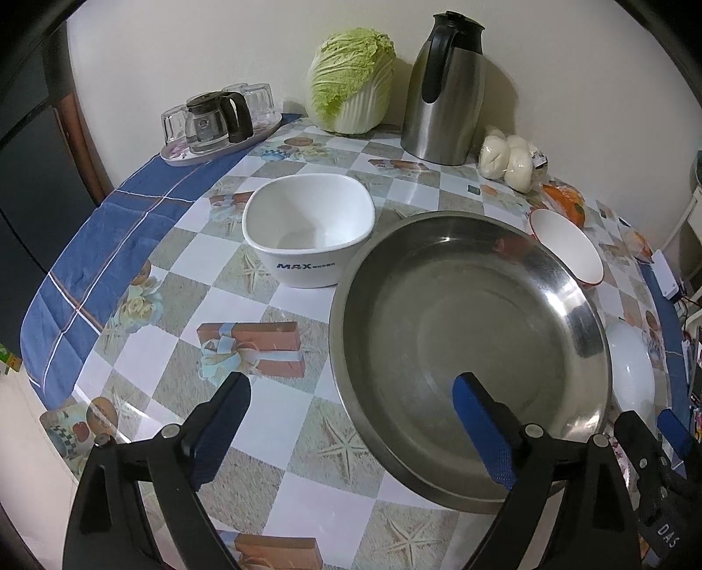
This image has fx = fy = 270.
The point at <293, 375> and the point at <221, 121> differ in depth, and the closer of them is the point at <293, 375>.
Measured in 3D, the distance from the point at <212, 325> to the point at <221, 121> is 0.390 m.
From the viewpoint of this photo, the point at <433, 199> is 0.325 m away.
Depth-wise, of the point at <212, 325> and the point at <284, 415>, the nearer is the point at <284, 415>.
